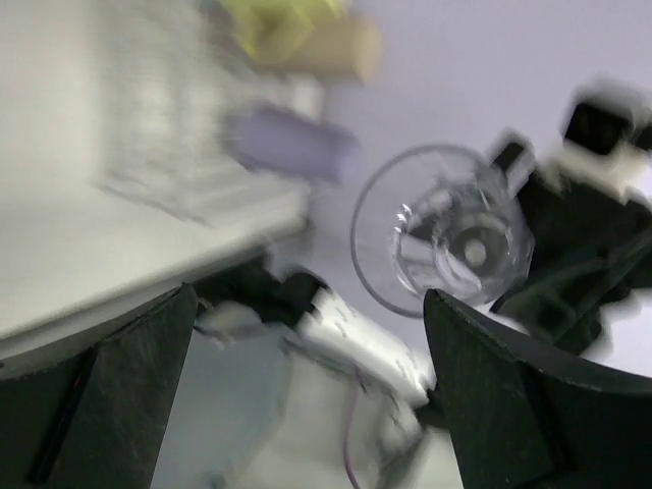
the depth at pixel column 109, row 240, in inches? 15.6 in
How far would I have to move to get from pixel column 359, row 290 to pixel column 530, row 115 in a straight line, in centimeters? 47.5 cm
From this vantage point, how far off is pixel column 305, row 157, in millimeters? 451 mm
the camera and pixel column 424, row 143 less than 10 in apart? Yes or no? no
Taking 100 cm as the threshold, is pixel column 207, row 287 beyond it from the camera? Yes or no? no
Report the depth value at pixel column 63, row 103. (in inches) 12.3 in
